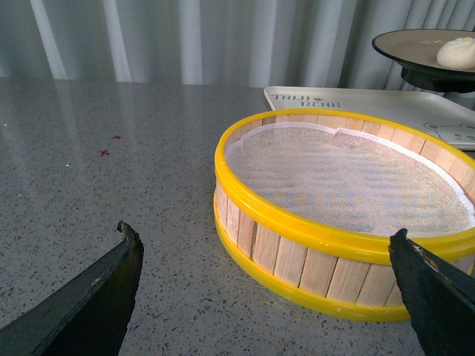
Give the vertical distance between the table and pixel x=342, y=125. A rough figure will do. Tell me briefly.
It's 2 in up.
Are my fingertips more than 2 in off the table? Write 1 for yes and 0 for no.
1
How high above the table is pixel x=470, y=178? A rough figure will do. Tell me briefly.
It's 2 in up.
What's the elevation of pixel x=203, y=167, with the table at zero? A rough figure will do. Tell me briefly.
It's 0 in up.
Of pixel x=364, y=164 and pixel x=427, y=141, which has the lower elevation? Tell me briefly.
Pixel x=364, y=164 is lower.
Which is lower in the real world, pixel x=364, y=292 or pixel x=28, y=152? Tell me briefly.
Pixel x=28, y=152 is lower.
